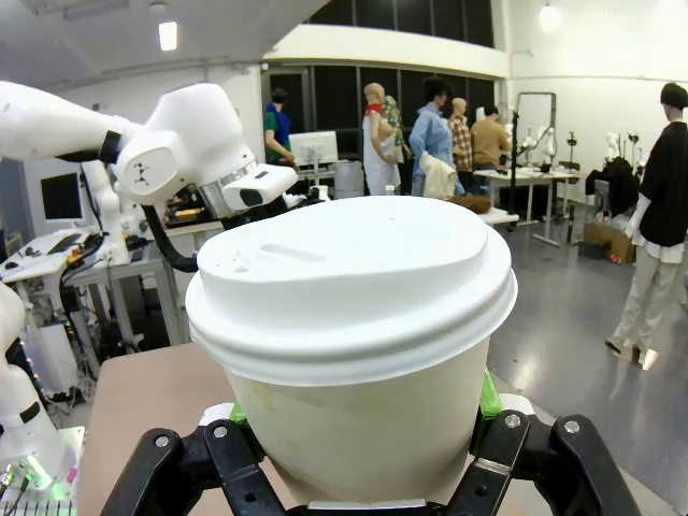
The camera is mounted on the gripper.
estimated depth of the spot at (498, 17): 6.427 meters
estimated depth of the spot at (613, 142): 4.099 meters
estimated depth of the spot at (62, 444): 0.632 meters
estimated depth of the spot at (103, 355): 1.903 meters
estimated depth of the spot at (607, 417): 1.633 meters
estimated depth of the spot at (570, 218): 4.801 meters
